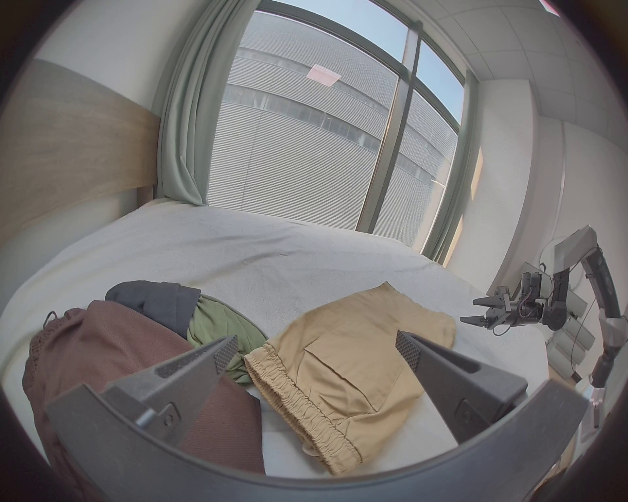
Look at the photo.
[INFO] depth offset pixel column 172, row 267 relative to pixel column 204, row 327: 5 inches.
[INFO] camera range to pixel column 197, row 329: 7 inches.
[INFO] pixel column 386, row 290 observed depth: 20 inches.
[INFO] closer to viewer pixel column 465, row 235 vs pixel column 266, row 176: Pixel column 266, row 176.
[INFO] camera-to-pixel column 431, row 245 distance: 70 inches.
